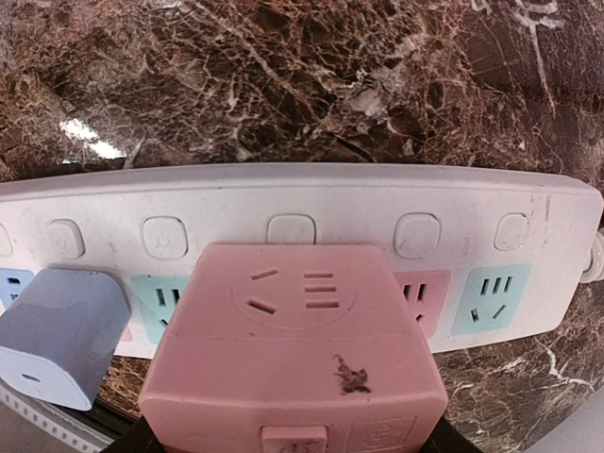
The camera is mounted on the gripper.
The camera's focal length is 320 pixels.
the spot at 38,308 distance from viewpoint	8 cm.
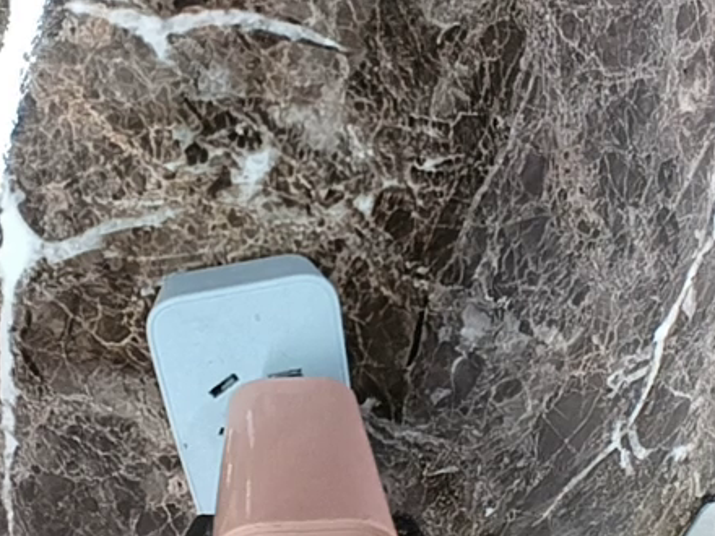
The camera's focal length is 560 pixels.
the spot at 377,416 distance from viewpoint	17 cm.
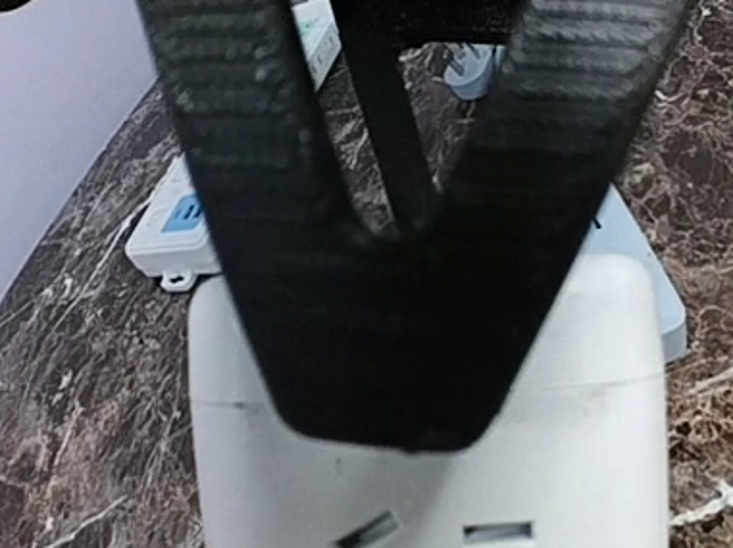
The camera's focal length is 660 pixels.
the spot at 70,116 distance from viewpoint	64 cm.
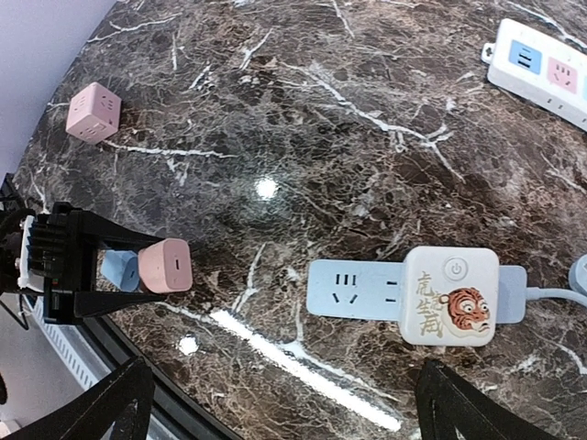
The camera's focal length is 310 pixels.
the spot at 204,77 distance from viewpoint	36 cm.
